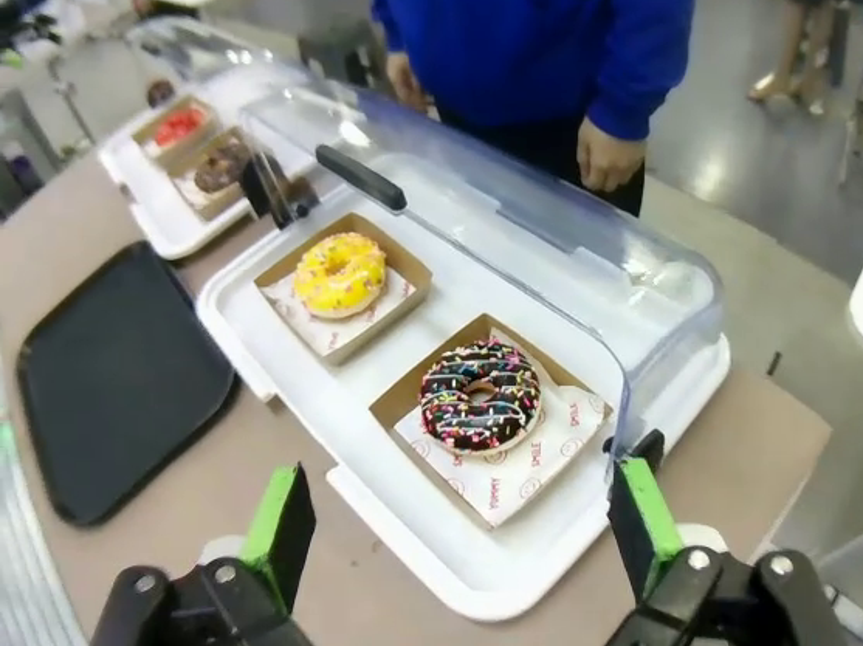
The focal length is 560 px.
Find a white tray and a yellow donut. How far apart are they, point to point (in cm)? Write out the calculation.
White tray: pixel (487, 573), depth: about 36.0 cm
Yellow donut: pixel (338, 279), depth: about 51.1 cm
Offset across the image: about 25.3 cm
Depth offset = 51.1 - 36.0 = 15.1 cm
Distance = sqrt(offset across the image^2 + depth offset^2) = sqrt(25.3^2 + 15.1^2) = 29.5 cm
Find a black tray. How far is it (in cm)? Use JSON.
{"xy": [126, 378], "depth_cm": 51.2}
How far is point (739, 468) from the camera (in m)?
0.397
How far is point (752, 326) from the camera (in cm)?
146.9
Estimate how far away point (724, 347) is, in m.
0.438
